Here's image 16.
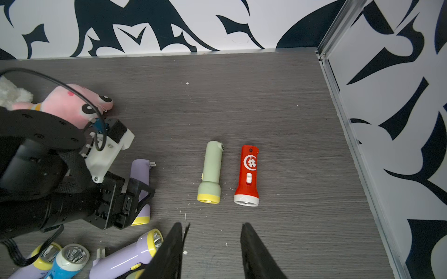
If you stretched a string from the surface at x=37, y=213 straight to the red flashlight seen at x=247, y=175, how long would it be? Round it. Around 11 inches.
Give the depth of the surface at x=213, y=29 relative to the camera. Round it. Estimated at 18 inches.
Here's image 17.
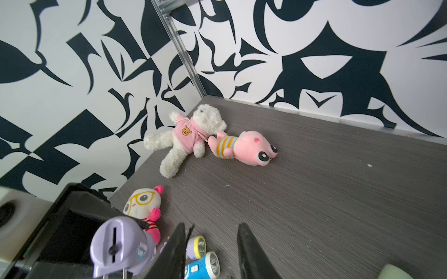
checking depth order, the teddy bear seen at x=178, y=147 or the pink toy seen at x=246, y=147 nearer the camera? The pink toy is in front.
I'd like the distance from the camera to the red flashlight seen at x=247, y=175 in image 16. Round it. The camera is 12 inches from the red flashlight seen at x=247, y=175 in image 16.
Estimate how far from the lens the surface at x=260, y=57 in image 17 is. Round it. I'd say 21 inches.
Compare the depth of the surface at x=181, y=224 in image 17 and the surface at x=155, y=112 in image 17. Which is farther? Farther: the surface at x=155, y=112 in image 17
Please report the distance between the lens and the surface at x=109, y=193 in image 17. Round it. Close to 29 inches.
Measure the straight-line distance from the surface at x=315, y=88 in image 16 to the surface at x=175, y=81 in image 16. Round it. About 16 inches apart.
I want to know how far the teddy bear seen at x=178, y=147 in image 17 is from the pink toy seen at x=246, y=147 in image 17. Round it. My estimate is 11 inches.
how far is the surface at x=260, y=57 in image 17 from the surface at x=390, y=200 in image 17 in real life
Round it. The distance is about 19 inches.
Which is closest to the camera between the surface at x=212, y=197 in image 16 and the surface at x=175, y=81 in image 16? The surface at x=212, y=197 in image 16 is nearer the lens.
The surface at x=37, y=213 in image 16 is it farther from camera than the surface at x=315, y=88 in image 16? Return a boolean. False
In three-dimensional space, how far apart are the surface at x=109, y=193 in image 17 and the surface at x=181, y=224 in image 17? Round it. About 32 inches, straight-line.
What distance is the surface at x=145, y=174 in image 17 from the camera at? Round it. Around 27 inches.
